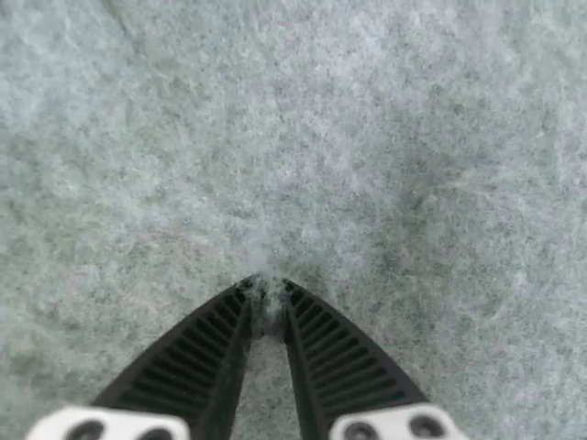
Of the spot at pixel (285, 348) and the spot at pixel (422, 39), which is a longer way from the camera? the spot at pixel (422, 39)
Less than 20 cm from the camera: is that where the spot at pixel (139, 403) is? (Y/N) Y
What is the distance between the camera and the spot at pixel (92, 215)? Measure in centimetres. 12.2 cm
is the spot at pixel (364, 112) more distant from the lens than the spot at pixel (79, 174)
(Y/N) Y
